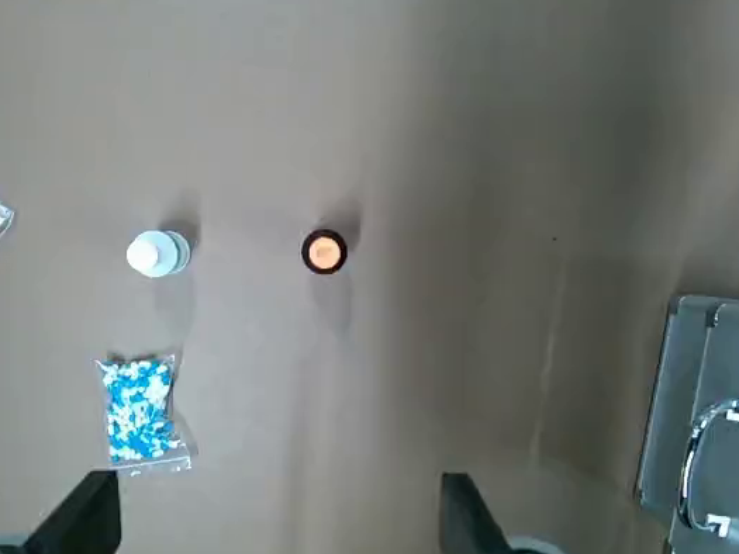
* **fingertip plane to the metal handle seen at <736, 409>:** 26.6 cm
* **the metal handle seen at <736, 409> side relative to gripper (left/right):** right
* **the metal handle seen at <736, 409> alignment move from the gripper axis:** 33.5 cm right, 6.5 cm down
